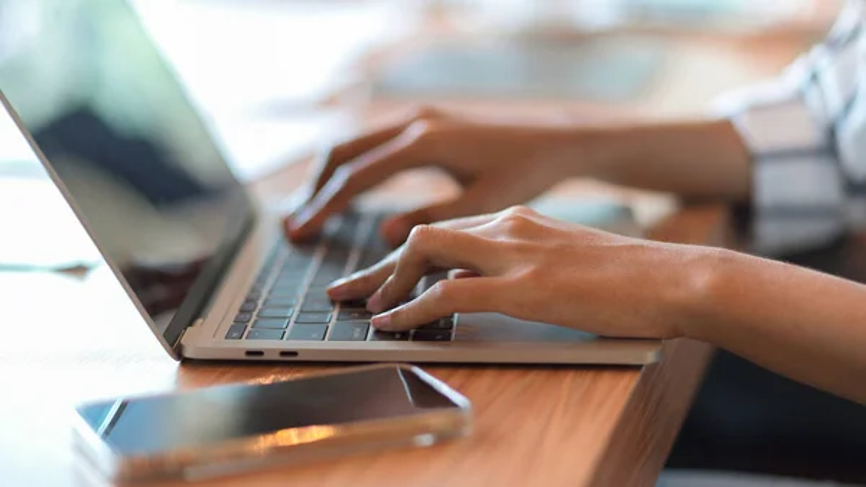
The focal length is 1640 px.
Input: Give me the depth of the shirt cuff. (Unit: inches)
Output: 36.1 inches.
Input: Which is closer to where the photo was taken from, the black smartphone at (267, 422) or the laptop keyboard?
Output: The black smartphone.
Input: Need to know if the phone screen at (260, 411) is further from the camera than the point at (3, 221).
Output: No.
